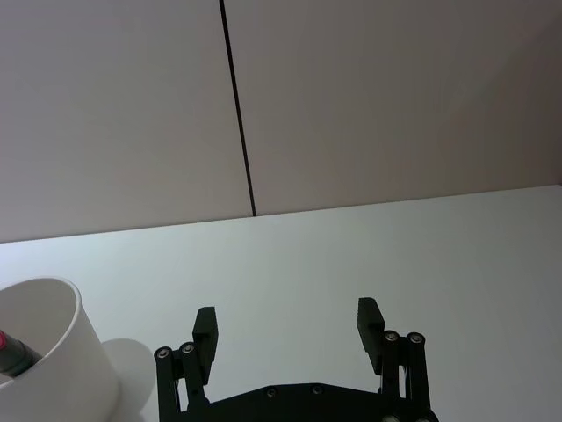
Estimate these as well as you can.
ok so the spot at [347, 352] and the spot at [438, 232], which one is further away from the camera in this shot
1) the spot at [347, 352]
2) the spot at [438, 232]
2) the spot at [438, 232]
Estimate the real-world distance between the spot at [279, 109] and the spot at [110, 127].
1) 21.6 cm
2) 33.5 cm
1) 21.6 cm
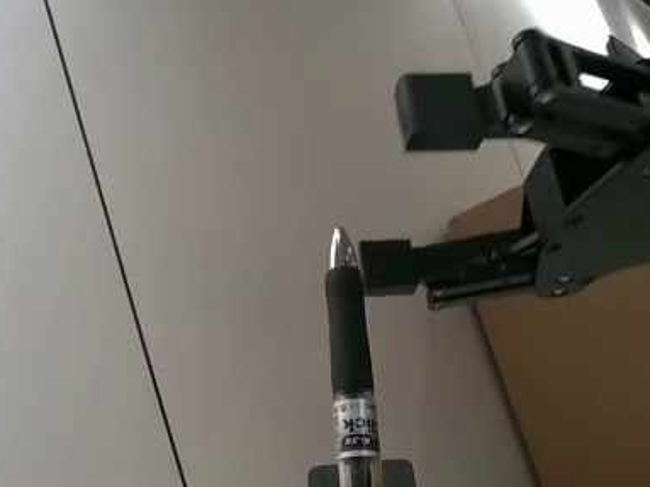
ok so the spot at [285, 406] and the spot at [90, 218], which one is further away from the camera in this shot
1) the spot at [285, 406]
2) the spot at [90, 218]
1) the spot at [285, 406]
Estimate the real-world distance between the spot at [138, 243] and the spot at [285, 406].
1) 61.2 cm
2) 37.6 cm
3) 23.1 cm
3) 23.1 cm
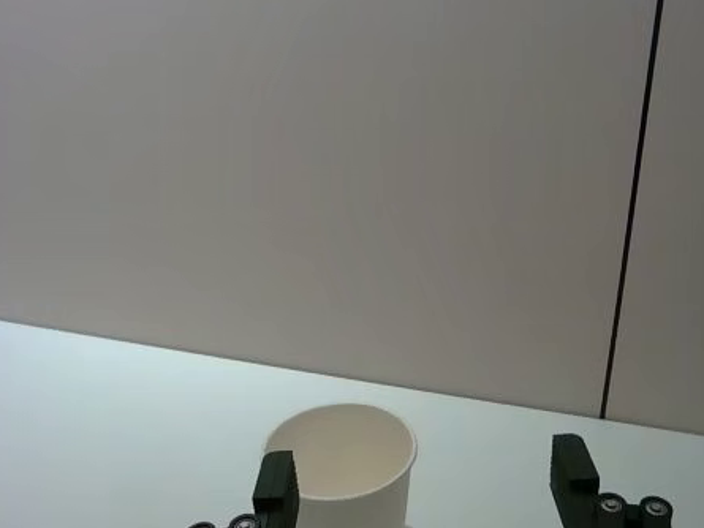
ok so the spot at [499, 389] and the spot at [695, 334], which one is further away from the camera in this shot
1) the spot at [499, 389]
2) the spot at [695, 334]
1) the spot at [499, 389]
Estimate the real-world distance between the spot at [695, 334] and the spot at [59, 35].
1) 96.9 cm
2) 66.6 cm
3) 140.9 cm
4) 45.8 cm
2) 66.6 cm
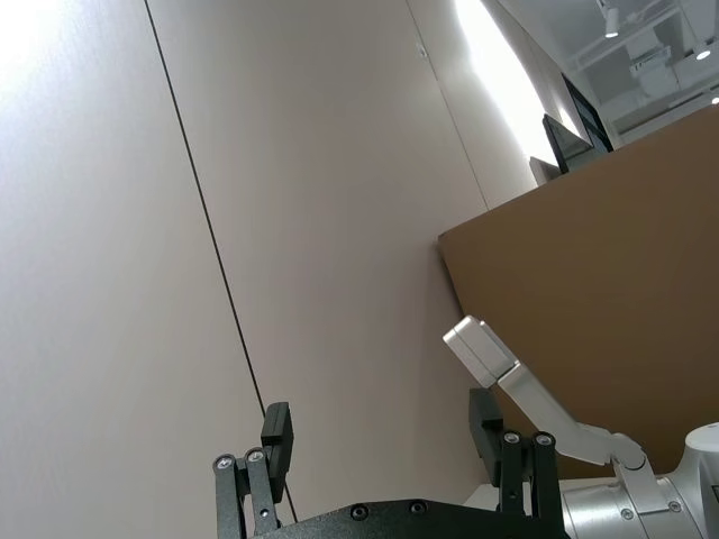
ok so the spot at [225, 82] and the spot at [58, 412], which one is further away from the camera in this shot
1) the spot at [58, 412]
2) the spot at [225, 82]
2) the spot at [225, 82]
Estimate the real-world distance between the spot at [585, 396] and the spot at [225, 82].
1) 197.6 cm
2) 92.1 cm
2) 92.1 cm
